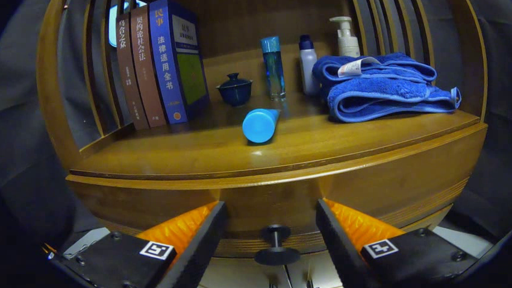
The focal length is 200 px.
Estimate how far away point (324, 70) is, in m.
0.22
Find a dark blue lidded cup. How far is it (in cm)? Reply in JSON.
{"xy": [235, 89], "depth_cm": 35.2}
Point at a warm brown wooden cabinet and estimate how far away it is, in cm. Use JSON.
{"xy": [267, 193], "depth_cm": 12.9}
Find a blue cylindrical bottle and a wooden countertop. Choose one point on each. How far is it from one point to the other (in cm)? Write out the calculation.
Blue cylindrical bottle: pixel (261, 124), depth ≈ 18.1 cm
Wooden countertop: pixel (194, 151), depth ≈ 19.0 cm
Gap across the image ≈ 7.7 cm
Depth gap = 19.0 - 18.1 = 0.9 cm
Straight-line distance = √(gap across the image² + depth gap²) = √(7.7² + 0.9²) = 7.8 cm
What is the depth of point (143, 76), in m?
0.29
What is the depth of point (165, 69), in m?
0.29
